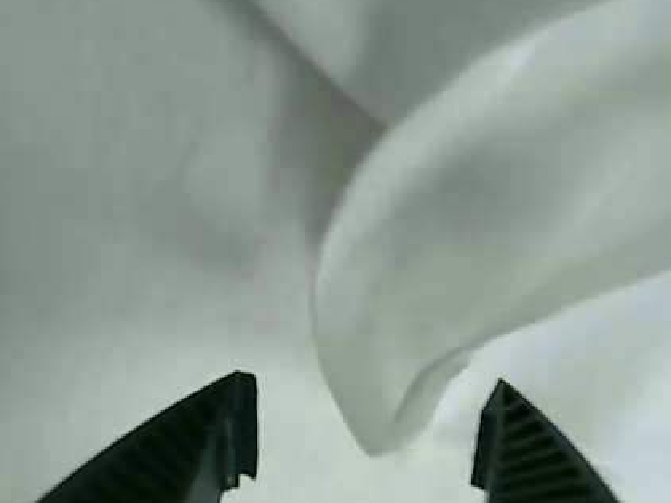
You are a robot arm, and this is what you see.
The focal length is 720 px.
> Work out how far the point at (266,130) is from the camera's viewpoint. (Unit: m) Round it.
Somewhere near 0.14 m.
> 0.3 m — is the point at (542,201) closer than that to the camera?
Yes.
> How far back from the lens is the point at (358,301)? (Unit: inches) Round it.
Close to 6 in.
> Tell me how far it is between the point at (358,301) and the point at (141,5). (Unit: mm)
Looks like 70 mm.
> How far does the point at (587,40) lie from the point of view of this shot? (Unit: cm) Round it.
Approximately 15 cm.
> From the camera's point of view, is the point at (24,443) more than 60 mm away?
Yes.
